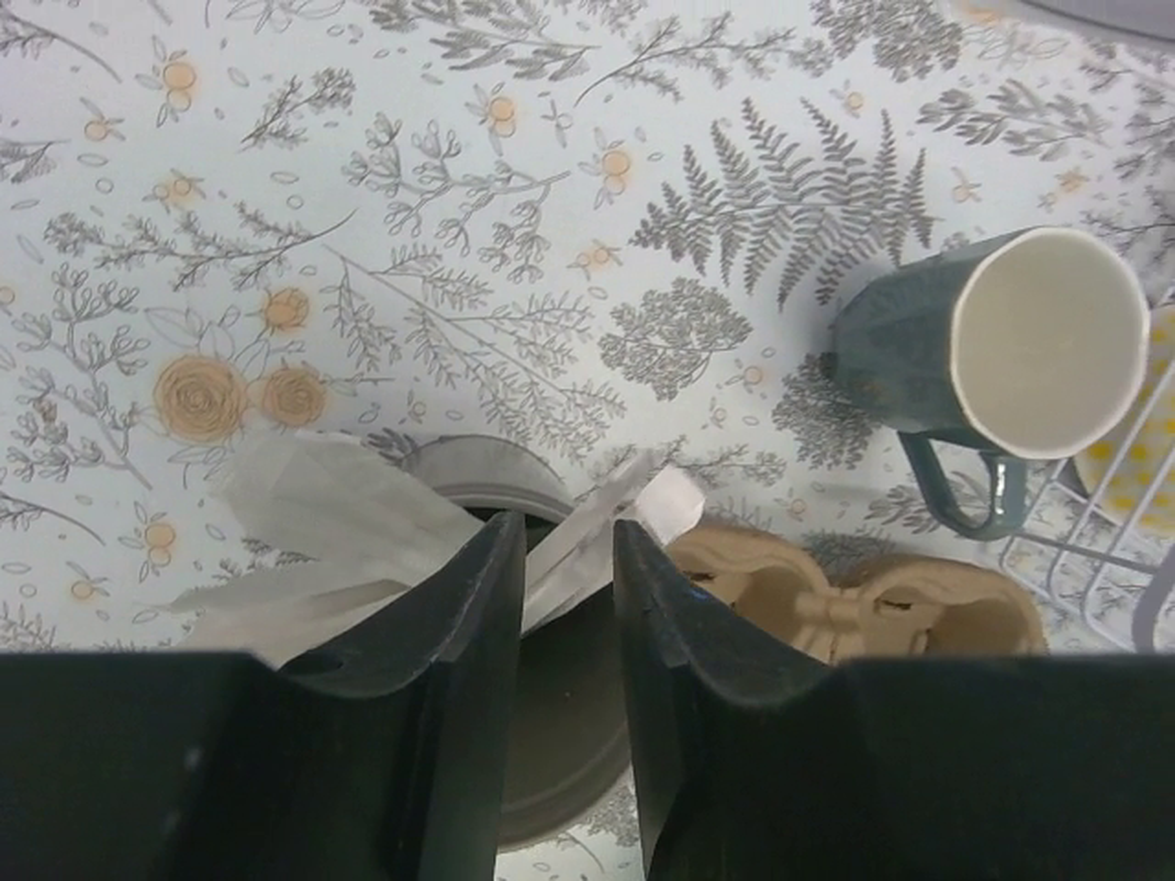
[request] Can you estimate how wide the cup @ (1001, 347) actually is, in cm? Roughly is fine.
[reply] 11 centimeters
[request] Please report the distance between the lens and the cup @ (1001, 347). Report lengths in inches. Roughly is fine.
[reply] 11 inches
